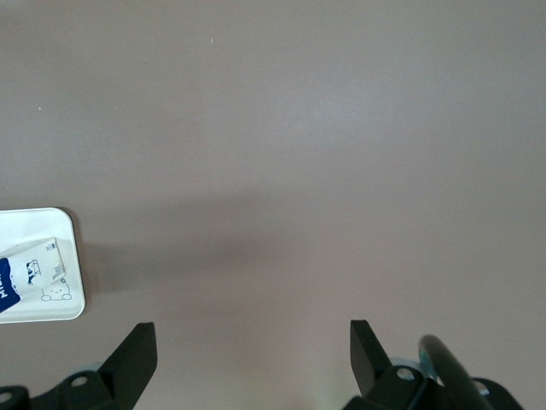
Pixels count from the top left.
The spot at 266,145 has a depth from the camera of 58.1 centimeters.
The spot at 205,205 has a depth from the camera of 60.1 centimeters.
The direct distance between the spot at 45,346 and the spot at 105,160 works out to 40.2 centimeters.
Measured point to point, the spot at 2,177 and the spot at 206,52 are 43.8 centimeters apart.
